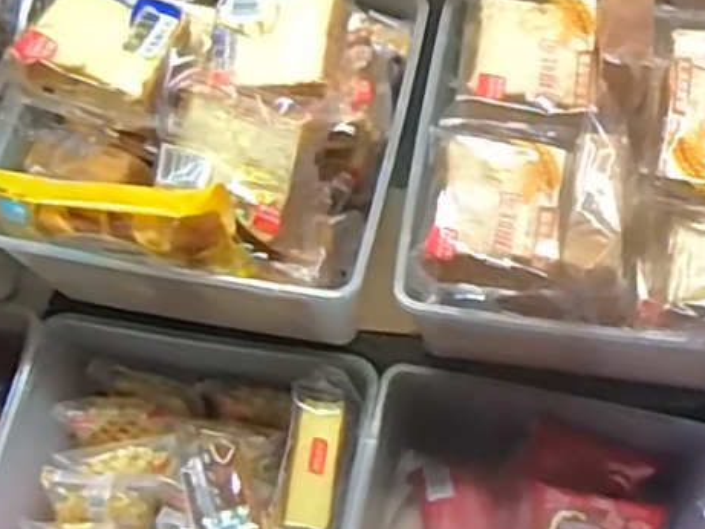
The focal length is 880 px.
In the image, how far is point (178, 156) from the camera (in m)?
0.665

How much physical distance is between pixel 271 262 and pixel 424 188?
0.414 feet

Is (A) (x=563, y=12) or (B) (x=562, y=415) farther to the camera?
(B) (x=562, y=415)

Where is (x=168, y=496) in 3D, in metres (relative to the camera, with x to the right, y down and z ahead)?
(-0.161, 0.207, 0.797)

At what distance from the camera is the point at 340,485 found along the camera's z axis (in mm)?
740

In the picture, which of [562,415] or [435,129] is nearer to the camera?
[435,129]

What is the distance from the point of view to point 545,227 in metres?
0.613

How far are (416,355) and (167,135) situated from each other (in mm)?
281

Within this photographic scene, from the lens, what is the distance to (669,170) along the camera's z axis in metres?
0.586

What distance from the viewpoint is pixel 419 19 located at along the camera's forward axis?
2.461 ft

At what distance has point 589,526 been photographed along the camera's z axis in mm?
752

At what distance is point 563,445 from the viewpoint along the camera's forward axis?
2.552 feet

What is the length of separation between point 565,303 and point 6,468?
480 millimetres

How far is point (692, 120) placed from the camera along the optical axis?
60.5 centimetres

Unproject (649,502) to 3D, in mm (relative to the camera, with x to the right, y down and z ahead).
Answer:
(271, 217, 763)

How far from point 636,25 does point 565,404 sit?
1.094 feet

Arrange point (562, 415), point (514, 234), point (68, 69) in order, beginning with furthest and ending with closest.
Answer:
point (562, 415)
point (68, 69)
point (514, 234)

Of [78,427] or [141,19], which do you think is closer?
[141,19]

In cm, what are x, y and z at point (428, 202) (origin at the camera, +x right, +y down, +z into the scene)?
(5.7, -4.4, 63.9)

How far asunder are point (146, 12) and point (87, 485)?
1.329 ft

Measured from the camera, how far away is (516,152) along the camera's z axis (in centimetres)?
64.5

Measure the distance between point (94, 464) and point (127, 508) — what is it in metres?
0.051

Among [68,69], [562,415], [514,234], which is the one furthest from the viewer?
[562,415]
